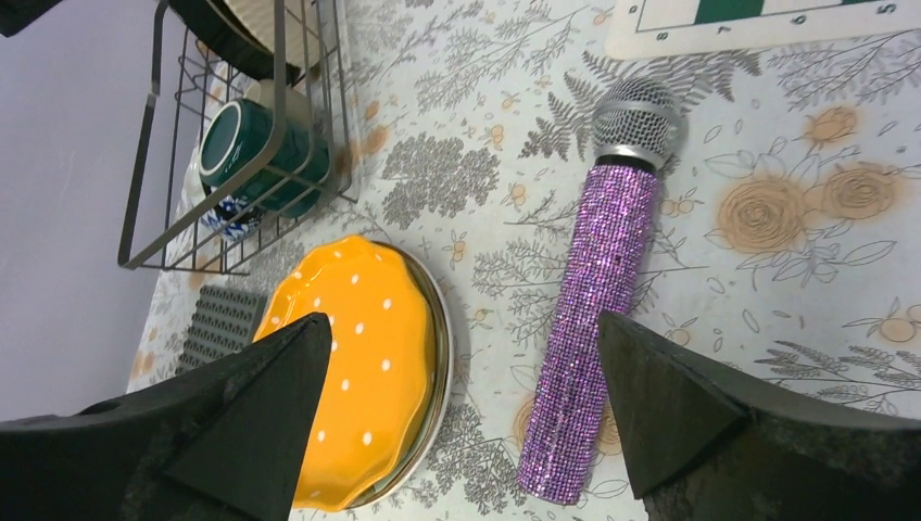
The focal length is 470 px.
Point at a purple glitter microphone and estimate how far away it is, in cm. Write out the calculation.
Position in the image: (638, 124)
Opposite edges: (533, 492), (652, 81)
Span in pixels = √((652 − 533)² + (492 − 81)²) = 428 px
True span ≈ 22.8 cm
Depth = focal length × true span ÷ span in pixels = 470 × 22.8 ÷ 428 = 25.0 cm
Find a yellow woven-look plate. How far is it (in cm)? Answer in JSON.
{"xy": [350, 282], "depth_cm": 37.1}
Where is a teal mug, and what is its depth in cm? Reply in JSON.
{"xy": [235, 140], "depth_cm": 38.2}
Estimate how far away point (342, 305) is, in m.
0.369
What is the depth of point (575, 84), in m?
0.338
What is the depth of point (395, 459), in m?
0.282
